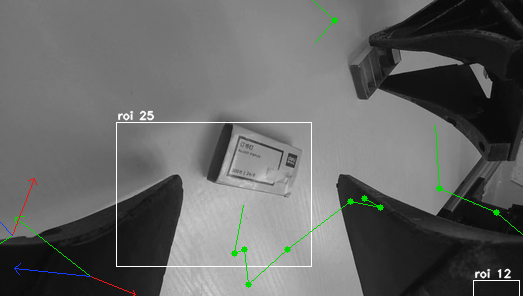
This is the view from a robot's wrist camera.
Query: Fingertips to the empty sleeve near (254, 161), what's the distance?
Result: The gap is 3.3 centimetres.
